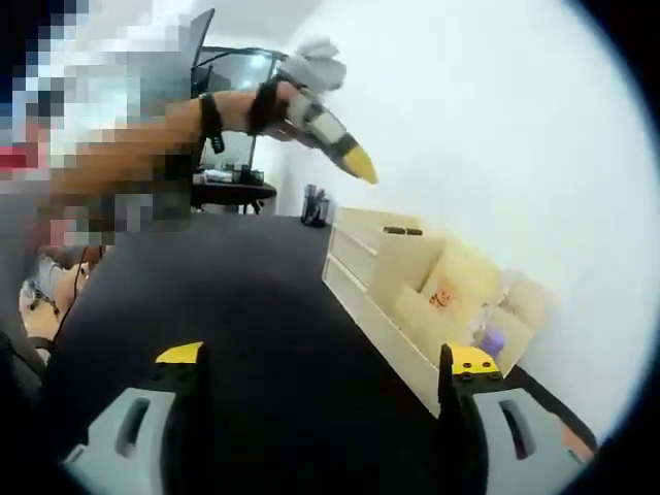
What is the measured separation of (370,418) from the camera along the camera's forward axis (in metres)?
0.171

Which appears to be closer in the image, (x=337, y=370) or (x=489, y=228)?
(x=337, y=370)

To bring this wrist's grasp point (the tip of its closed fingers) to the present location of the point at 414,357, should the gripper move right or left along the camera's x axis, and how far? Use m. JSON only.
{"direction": "right", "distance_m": 0.087}

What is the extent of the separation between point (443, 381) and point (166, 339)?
284 mm

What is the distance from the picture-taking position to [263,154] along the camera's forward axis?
1.869 m

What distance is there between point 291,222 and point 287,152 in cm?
72.4

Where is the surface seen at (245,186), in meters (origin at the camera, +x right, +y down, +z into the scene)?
(-0.527, -0.392, 1.310)

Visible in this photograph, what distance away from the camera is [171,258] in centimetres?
36.4

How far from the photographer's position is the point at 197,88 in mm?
769

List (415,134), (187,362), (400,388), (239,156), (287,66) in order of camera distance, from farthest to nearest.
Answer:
(239,156)
(415,134)
(400,388)
(287,66)
(187,362)

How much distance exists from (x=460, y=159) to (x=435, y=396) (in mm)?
409

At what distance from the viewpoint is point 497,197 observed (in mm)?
293

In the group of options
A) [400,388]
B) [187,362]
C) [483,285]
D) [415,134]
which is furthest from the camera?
[415,134]

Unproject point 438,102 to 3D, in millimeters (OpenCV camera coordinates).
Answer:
(255, -330, 372)

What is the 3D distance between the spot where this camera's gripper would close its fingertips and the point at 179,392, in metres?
0.099

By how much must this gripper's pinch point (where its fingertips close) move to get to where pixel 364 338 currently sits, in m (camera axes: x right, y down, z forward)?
(0.042, 0.077, 0.164)

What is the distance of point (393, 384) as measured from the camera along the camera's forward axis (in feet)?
0.715

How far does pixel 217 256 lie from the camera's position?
0.421m

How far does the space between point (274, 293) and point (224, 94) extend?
306 mm

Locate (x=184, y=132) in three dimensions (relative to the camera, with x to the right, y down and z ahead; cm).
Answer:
(-15.9, -12.7, 17.9)

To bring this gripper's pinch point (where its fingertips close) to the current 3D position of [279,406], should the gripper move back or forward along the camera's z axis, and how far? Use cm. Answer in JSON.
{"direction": "forward", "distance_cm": 4.2}

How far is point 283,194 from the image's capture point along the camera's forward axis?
1.309m

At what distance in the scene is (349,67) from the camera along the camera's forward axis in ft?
2.177

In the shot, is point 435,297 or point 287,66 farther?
point 435,297

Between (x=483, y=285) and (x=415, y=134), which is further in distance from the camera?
(x=415, y=134)

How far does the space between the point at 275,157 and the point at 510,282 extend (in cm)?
157.1

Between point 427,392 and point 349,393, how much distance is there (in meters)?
0.089
